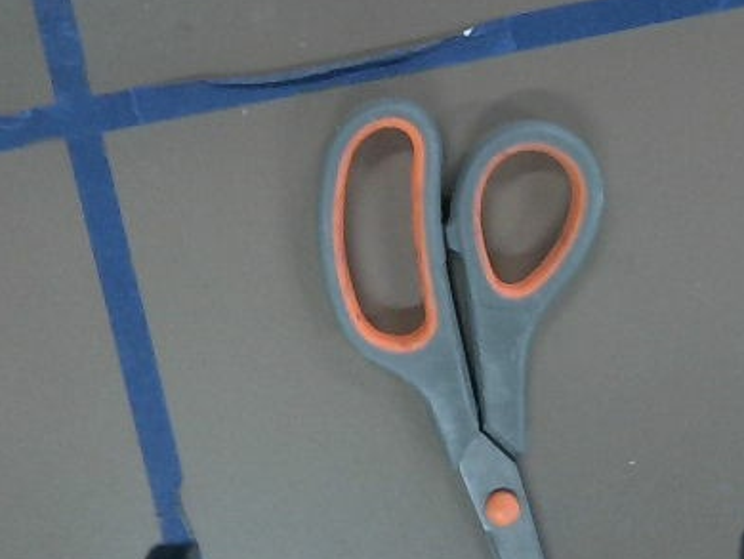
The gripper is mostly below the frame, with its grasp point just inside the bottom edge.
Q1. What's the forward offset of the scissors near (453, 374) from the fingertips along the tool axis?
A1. 94 millimeters

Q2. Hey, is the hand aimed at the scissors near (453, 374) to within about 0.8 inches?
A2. Yes

